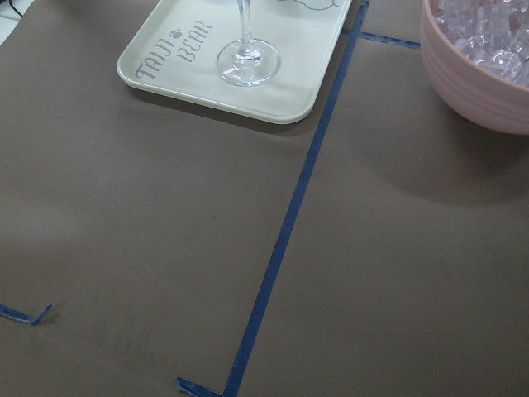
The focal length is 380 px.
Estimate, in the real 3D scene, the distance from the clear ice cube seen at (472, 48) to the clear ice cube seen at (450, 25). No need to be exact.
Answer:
1 in.
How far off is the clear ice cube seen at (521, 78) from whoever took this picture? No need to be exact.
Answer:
13 in.
